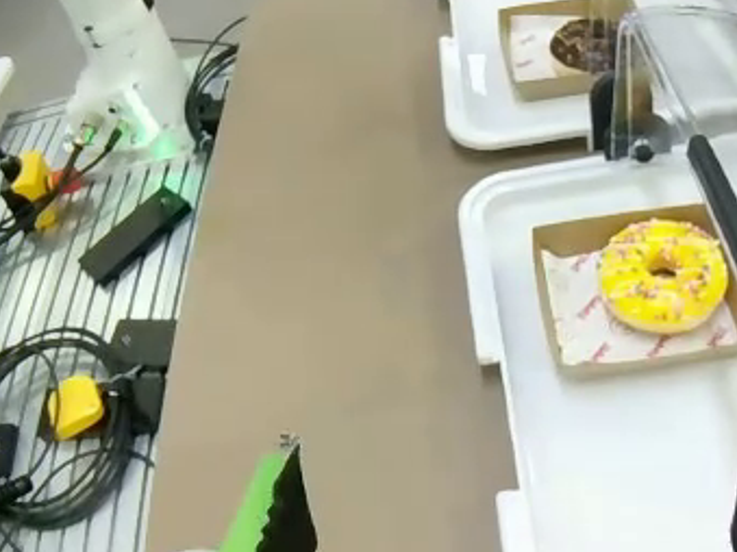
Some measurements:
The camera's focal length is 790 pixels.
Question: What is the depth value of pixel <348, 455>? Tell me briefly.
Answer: Somewhere near 54.1 cm.

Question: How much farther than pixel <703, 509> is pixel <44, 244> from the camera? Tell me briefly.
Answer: 58.0 cm, approximately.

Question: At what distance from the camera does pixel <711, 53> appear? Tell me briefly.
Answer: Its depth is about 45.6 cm.

